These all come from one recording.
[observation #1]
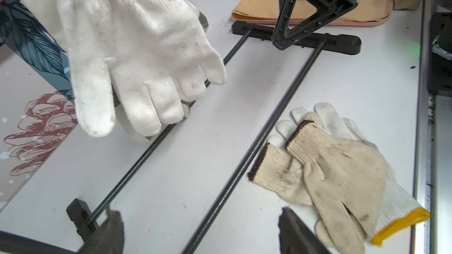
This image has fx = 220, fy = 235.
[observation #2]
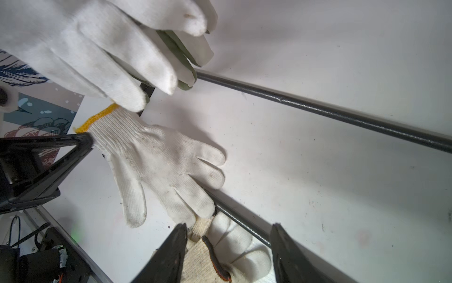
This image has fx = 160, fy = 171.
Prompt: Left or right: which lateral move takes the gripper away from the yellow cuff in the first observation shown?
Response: left

